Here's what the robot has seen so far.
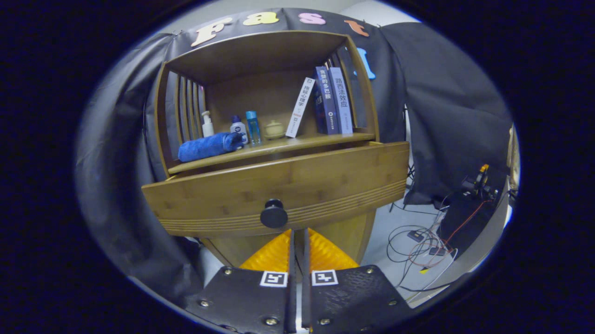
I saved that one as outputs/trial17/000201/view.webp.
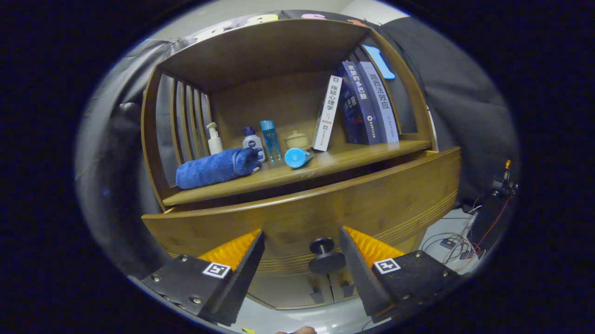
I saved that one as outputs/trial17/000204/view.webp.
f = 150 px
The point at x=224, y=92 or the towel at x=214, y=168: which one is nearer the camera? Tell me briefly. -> It's the towel at x=214, y=168.
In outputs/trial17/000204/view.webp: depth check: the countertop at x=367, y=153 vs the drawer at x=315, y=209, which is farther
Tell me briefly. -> The countertop is deeper.
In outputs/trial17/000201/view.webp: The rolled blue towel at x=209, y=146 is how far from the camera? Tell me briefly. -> It's 32.5 centimeters away.
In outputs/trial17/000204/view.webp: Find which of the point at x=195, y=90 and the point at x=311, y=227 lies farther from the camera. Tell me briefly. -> That's the point at x=195, y=90.
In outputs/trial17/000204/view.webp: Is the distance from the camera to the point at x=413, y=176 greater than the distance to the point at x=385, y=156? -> Nope.
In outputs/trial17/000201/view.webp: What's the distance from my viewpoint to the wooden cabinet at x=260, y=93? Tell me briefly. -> The depth is 55.7 centimeters.
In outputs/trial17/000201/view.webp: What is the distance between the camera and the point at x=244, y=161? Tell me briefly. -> That's 30.7 centimeters.
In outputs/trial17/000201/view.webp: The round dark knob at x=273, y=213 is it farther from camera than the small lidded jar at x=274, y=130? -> Nope.
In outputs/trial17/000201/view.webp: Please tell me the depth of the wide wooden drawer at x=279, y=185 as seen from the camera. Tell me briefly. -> 21.8 centimeters or so.
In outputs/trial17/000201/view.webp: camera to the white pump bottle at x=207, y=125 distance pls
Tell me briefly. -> Close to 47.0 centimeters.
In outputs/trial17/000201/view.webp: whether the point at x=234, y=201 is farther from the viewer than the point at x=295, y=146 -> Nope.
